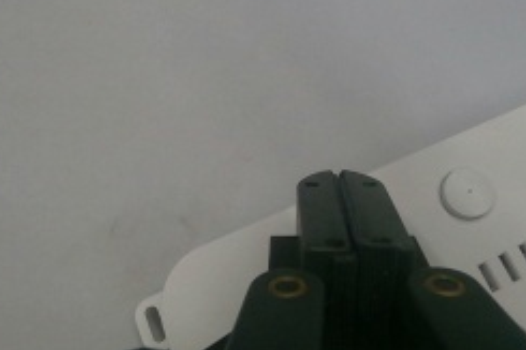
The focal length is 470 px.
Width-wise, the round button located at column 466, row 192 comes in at 0.6 inches.
